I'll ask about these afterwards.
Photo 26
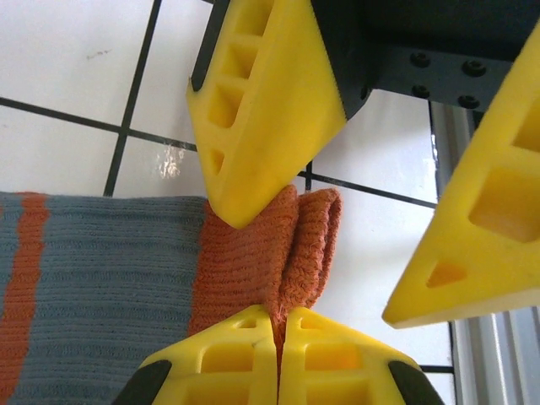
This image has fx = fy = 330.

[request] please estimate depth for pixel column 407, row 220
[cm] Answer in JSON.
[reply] {"answer_cm": 21}
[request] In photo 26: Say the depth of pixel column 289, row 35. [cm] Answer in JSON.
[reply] {"answer_cm": 8}
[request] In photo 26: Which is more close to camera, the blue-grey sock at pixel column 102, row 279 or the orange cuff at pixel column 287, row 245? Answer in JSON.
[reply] {"answer": "orange cuff"}
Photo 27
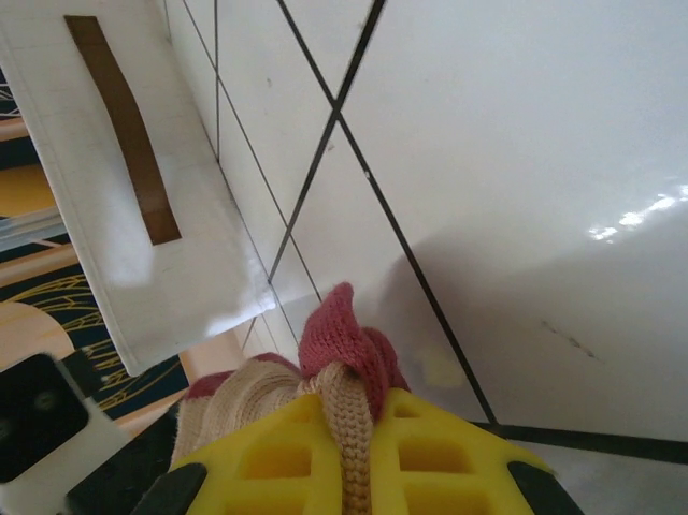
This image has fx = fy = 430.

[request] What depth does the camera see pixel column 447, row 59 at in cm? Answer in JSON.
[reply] {"answer_cm": 8}
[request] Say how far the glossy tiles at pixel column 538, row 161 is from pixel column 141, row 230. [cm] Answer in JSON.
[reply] {"answer_cm": 28}
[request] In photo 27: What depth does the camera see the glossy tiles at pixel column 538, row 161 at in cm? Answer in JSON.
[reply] {"answer_cm": 7}
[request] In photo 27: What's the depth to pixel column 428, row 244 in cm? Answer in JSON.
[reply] {"answer_cm": 11}
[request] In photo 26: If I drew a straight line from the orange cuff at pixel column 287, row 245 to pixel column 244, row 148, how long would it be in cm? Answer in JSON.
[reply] {"answer_cm": 3}
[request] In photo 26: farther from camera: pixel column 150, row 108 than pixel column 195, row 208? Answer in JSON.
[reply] {"answer": true}
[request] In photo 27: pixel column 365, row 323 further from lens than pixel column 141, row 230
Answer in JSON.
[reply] {"answer": false}
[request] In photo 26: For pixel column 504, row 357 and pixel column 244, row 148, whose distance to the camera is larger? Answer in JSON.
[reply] {"answer": "pixel column 504, row 357"}
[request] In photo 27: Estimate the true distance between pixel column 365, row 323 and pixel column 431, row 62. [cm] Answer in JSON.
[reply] {"answer_cm": 10}
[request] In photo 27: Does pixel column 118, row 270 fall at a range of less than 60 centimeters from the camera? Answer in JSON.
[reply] {"answer": true}
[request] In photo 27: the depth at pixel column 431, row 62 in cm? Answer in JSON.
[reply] {"answer_cm": 8}
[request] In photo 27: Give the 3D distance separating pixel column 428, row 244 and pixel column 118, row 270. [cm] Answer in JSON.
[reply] {"answer_cm": 24}
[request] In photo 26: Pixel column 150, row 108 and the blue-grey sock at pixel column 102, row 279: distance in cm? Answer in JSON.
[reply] {"answer_cm": 9}
